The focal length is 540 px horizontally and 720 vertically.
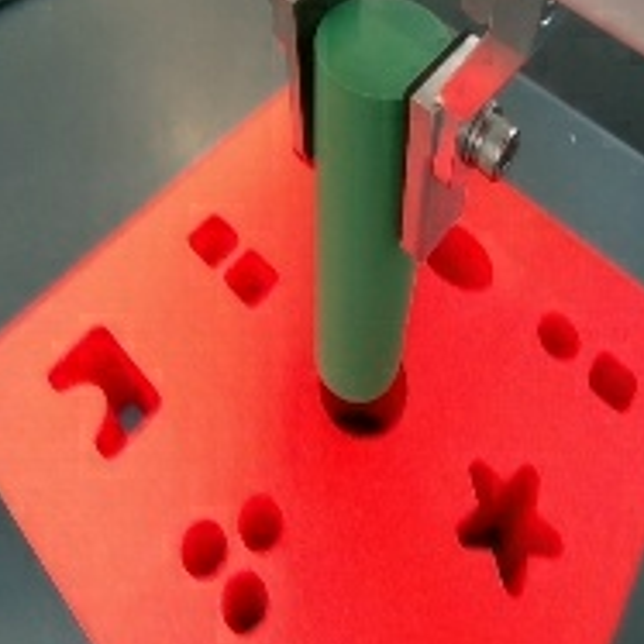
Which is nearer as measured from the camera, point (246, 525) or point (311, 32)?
point (311, 32)

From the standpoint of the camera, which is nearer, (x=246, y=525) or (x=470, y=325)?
(x=246, y=525)

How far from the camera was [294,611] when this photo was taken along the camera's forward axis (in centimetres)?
17.9

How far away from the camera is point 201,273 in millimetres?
237

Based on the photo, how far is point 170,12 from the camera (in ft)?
1.366

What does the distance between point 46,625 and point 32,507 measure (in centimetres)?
5.6

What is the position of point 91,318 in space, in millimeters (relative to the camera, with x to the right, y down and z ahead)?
(-95, -1, 226)

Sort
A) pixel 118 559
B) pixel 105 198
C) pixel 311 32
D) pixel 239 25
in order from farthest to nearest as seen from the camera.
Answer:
pixel 239 25
pixel 105 198
pixel 118 559
pixel 311 32

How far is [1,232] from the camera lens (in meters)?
0.314

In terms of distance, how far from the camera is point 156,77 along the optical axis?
14.96 inches

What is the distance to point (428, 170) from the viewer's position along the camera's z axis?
119 mm

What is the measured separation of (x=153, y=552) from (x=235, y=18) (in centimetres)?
33.0

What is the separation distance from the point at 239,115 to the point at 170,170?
2.25 inches

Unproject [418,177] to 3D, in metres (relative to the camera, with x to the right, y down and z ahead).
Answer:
(0.022, -0.025, 0.120)

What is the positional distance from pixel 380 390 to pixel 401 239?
0.056 metres

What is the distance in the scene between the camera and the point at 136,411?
10.00 inches

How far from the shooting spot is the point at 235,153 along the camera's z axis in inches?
10.67

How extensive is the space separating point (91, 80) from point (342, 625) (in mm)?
330

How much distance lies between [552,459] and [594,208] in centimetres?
17.9

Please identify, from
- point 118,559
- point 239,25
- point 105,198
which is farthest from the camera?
point 239,25

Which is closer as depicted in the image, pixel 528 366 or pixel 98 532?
pixel 98 532

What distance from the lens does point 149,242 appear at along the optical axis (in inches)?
9.61

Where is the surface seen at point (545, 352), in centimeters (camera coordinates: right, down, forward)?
(9.5, 1.0, 22.3)
